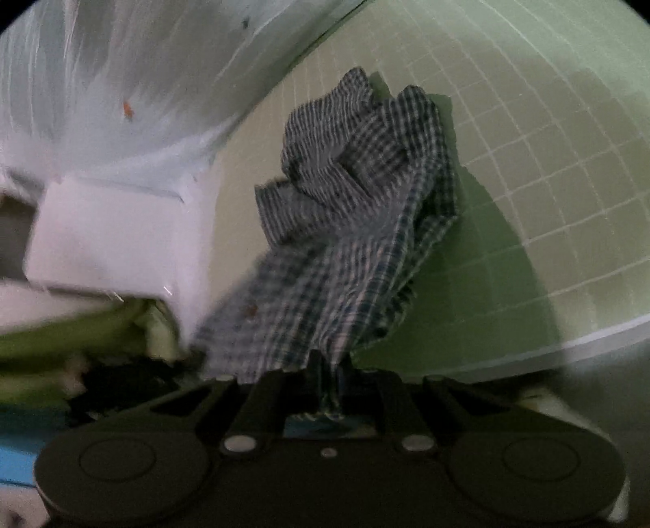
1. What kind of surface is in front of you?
It is a pale, greenish-beige surface marked with a grid of light lines.
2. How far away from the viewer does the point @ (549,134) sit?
Its depth is about 18.2 cm.
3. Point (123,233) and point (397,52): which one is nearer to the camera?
Should be point (397,52).
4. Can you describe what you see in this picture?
A crumpled dark-and-white checked cloth lies in front of my black gripper on a pale surface with a grid pattern, with whitish translucent sheeting, a white boxy object and some green and blue items off to the left.
